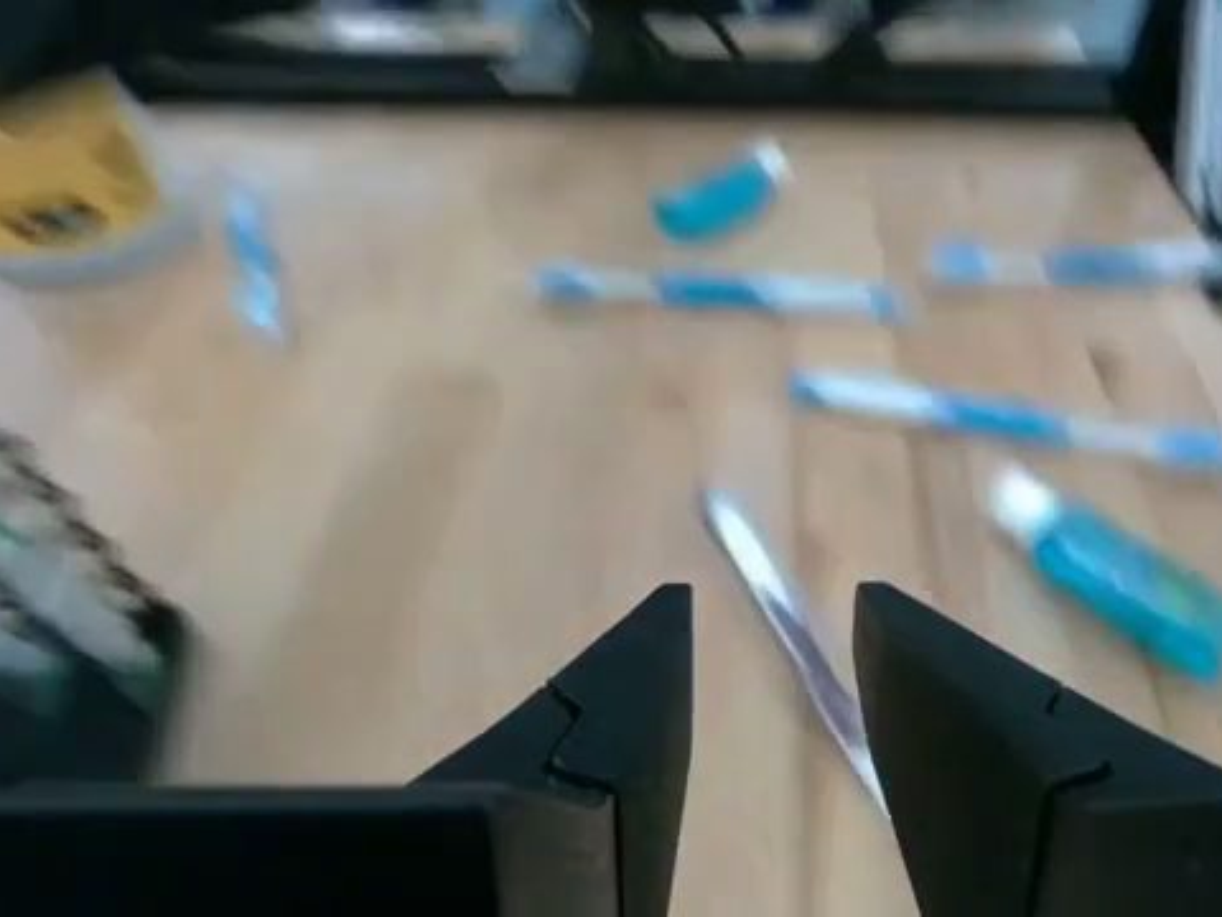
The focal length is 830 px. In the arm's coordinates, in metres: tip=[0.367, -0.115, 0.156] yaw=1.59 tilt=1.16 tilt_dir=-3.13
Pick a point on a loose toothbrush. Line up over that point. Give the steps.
Loose toothbrush: at (777, 625)
Where the gripper would land: below the image
Error right in the image ≈ 0.022 m
Error up in the image ≈ 0.103 m
Image right, in the arm's axes = (cos(yaw), sin(yaw)) = (cos(1.59), sin(1.59)) = (-0.019, 1.000)
Image up, in the arm's axes = (-sin(yaw), cos(yaw)) = (-1.000, -0.019)
Move = error right × image right + error up × image up = 0.022 × (-0.019, 1.000) + 0.103 × (-1.000, -0.019) = (-0.103, 0.020) m
Goal = tip + move = (0.367, -0.115) + (-0.103, 0.020) = (0.264, -0.095) m
Length of the move = √((-0.103)² + 0.020²) = 0.105 m
Lined up to begin with (within 0.02 m)? 0.105 ≥ 0.02, so no
